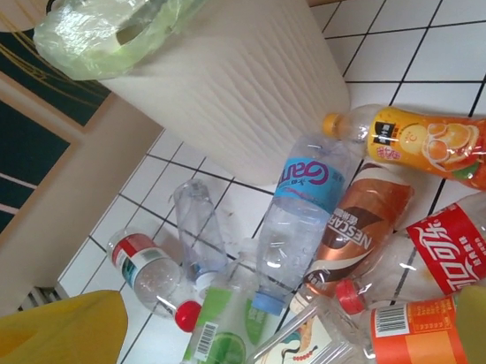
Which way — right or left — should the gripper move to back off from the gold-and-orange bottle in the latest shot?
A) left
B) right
A) left

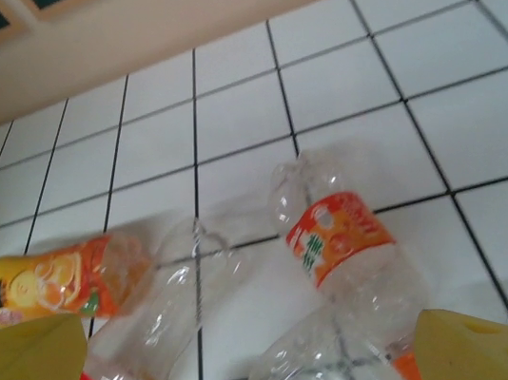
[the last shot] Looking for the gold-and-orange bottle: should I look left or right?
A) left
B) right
A) left

